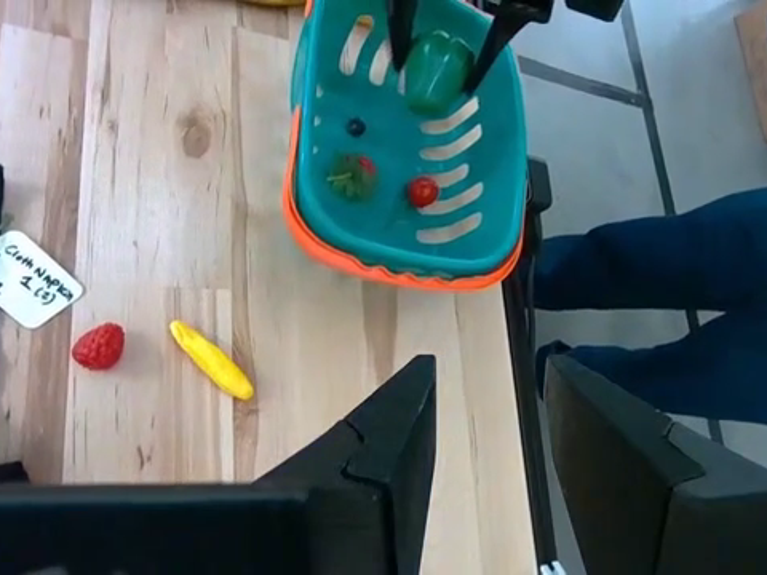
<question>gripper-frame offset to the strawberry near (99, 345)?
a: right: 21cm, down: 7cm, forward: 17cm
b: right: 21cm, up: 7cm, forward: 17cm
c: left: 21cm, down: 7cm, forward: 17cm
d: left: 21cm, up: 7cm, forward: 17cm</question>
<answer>c</answer>
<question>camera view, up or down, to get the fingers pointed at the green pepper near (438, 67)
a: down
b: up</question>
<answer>b</answer>
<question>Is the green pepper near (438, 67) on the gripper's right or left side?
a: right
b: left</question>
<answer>b</answer>
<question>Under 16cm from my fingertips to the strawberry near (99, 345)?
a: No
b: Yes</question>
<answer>a</answer>
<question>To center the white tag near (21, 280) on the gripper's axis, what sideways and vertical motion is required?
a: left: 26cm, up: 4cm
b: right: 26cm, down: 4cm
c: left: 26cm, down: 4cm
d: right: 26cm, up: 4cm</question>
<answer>c</answer>
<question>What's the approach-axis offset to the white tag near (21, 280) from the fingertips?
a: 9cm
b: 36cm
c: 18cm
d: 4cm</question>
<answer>c</answer>
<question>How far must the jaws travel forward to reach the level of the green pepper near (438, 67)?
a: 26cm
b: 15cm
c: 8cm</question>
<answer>a</answer>
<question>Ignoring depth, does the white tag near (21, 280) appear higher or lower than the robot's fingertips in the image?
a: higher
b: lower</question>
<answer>a</answer>
